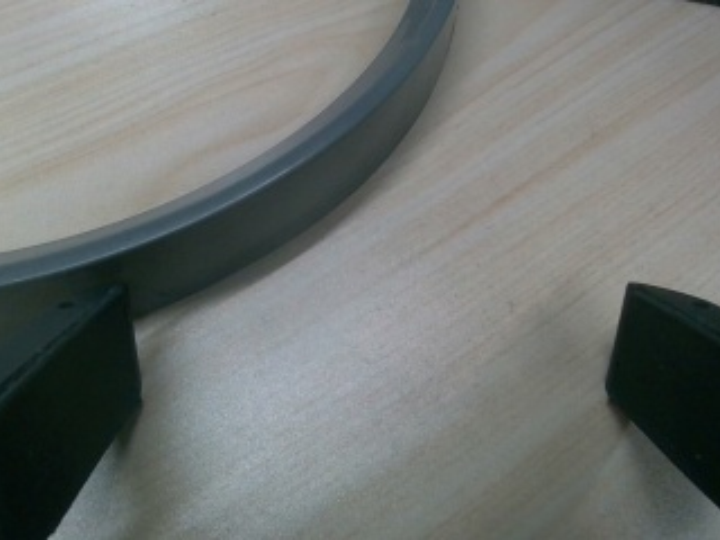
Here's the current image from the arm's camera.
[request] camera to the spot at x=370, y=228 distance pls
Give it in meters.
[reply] Approximately 0.115 meters.
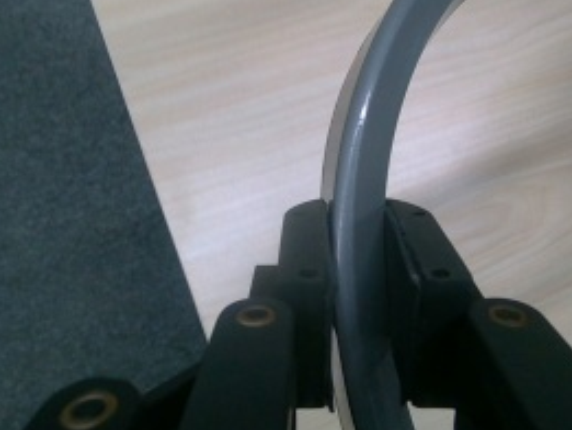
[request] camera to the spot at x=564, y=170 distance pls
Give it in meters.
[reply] Approximately 0.314 meters.
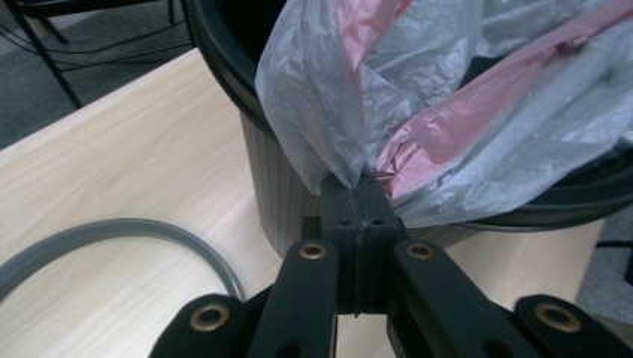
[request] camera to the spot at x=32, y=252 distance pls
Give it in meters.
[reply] Approximately 0.312 meters.
